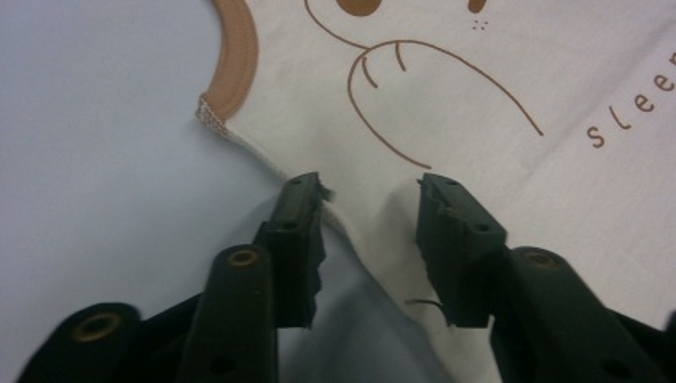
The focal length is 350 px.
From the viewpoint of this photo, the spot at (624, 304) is 10.0 cm away.
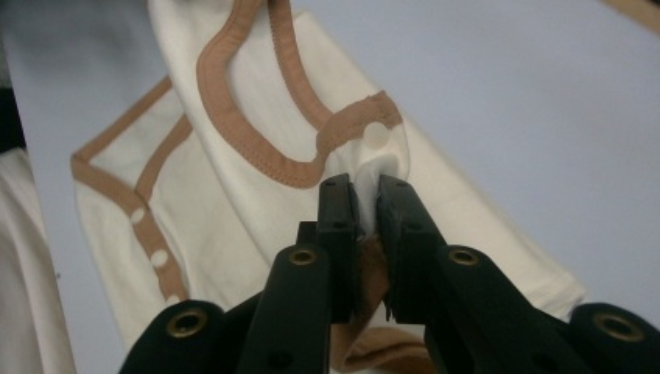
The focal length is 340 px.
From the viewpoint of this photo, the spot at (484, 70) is 26.7 cm away.
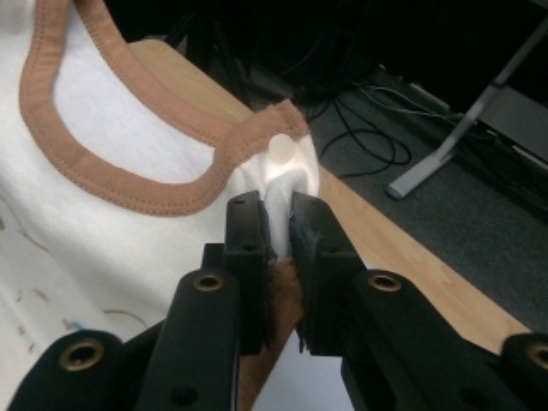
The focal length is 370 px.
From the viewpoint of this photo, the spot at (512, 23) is 166.4 cm away.
